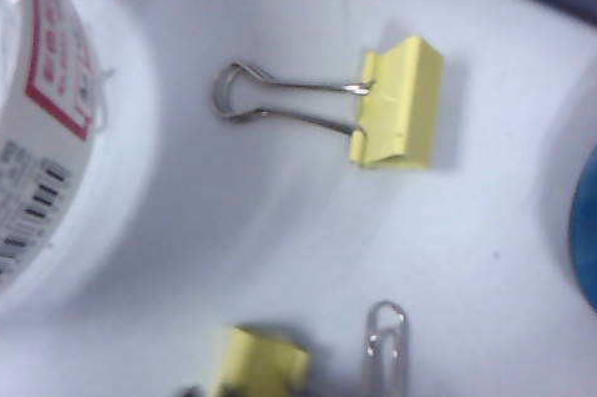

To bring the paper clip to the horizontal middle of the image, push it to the left.
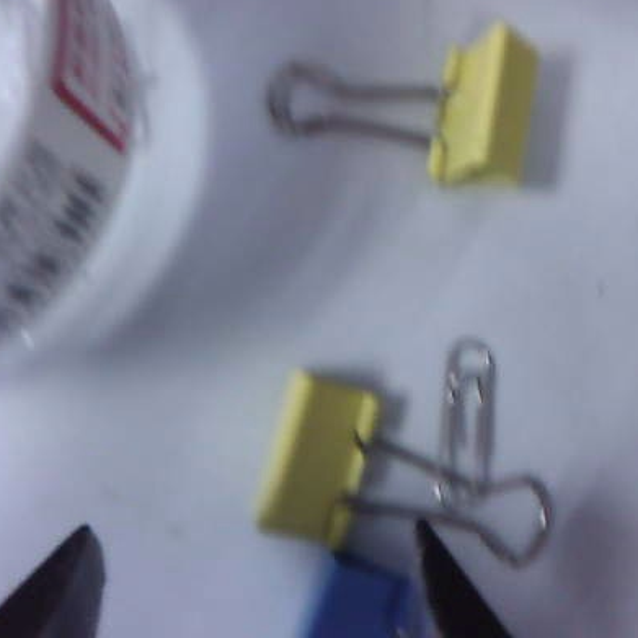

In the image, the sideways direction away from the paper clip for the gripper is left.
